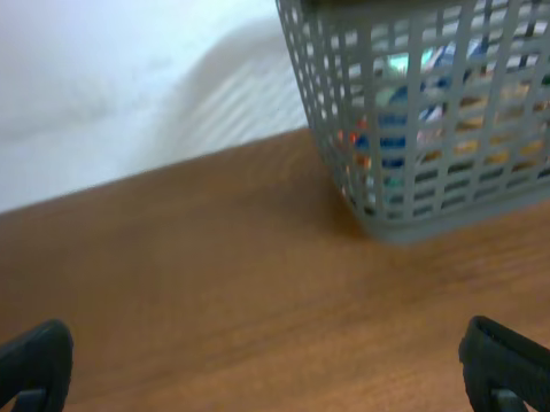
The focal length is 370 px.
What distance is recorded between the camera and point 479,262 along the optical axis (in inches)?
14.92

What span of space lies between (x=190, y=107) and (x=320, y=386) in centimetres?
48.5

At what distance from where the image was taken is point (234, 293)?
41.1 centimetres

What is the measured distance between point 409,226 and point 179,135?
1.403 ft

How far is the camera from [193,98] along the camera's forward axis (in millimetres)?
623

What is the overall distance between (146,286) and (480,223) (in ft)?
1.302

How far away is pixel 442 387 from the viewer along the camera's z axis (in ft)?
0.960

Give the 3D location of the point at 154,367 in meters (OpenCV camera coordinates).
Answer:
(-0.116, 0.156, 0.357)

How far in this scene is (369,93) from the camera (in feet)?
0.936

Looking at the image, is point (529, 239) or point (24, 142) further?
point (24, 142)

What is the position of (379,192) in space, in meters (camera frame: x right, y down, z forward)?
(0.102, -0.013, 0.362)

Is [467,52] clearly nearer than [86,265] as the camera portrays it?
Yes

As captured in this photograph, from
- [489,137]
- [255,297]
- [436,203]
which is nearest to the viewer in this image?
[489,137]

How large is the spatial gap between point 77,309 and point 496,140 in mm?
484

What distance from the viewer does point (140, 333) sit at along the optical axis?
39.3cm

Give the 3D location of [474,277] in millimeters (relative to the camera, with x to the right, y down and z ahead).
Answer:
(199, 71, 366)

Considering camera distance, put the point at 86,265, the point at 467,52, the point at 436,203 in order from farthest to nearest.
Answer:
the point at 86,265 → the point at 436,203 → the point at 467,52

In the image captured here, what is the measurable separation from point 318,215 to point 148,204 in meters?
0.273

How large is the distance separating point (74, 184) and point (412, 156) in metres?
0.587

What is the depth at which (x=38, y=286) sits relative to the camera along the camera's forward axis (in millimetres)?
485

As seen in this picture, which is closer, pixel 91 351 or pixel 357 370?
pixel 357 370

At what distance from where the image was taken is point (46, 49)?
21.33 inches

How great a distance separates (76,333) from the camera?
0.410 m
